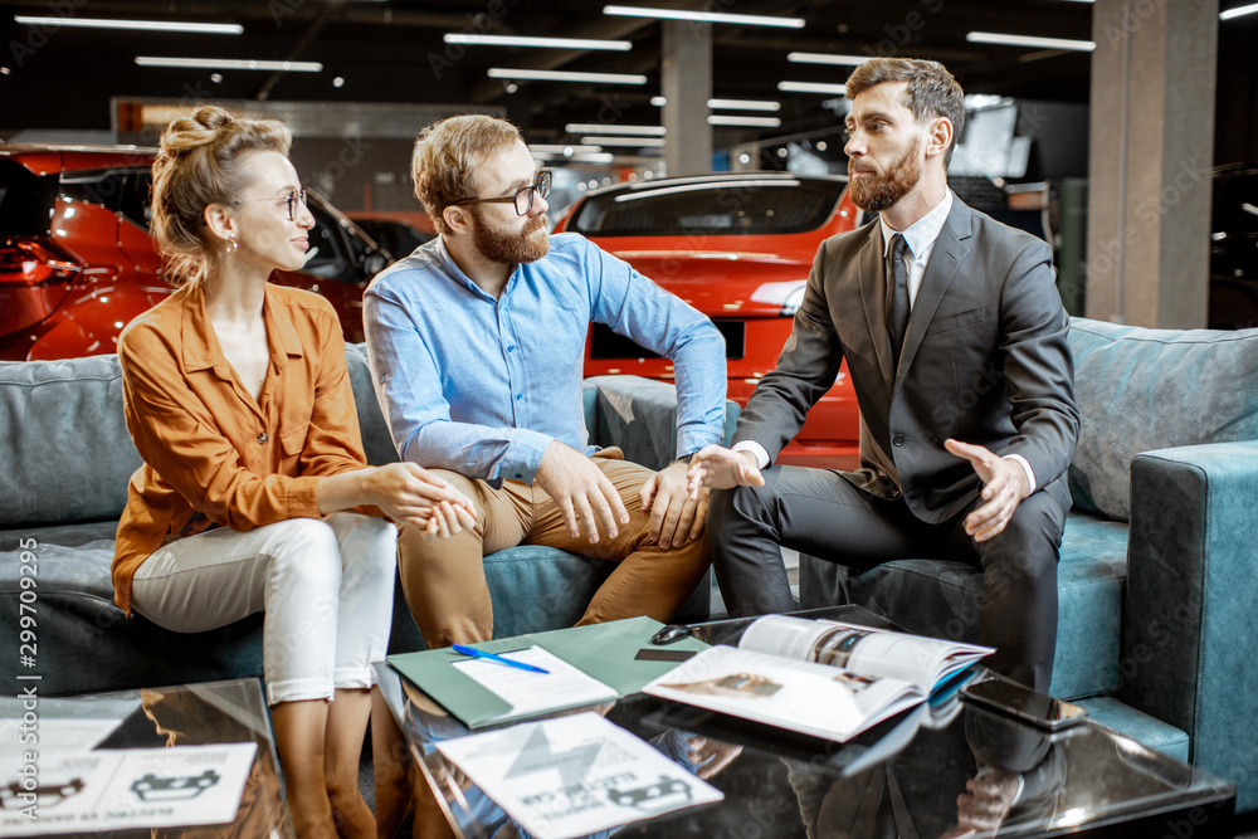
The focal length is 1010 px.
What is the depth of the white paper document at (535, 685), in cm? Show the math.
Edges: (452, 663), (618, 696)
Real size parallel to the image plane ≈ 20.9 cm
Size in pixels = sqrt((618 - 452)^2 + (696 - 663)^2) = 169 px
Depth = focal length * real size / size in pixels = 1010 * 20.9 / 169 = 124.9 cm
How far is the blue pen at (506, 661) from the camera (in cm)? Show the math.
Edges: (451, 646), (548, 674)
Real size parallel to the image plane ≈ 13.6 cm
Size in pixels = sqrt((548 - 451)^2 + (674 - 646)^2) = 101 px
Depth = focal length * real size / size in pixels = 1010 * 13.6 / 101 = 136.0 cm
